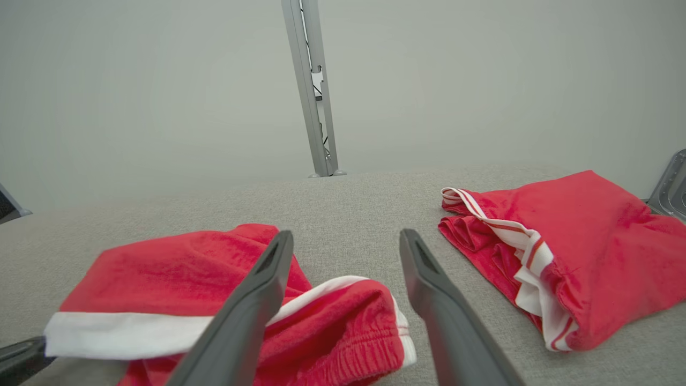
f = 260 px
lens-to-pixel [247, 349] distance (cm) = 6.4
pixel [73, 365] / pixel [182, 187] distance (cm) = 63.0
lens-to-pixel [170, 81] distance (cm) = 60.2
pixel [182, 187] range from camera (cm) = 74.5
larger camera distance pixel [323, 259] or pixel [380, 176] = pixel [380, 176]
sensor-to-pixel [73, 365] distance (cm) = 18.6
